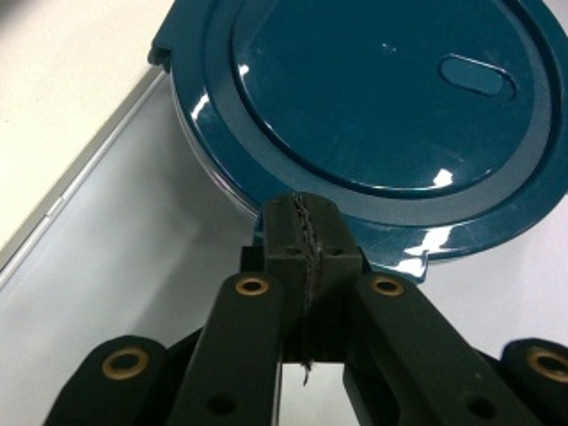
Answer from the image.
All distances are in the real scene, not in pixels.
the point at (300, 151) / the point at (197, 167) distance: 0.076 m.
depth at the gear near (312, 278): Gear not visible.
teal lid pixel: (380, 107)
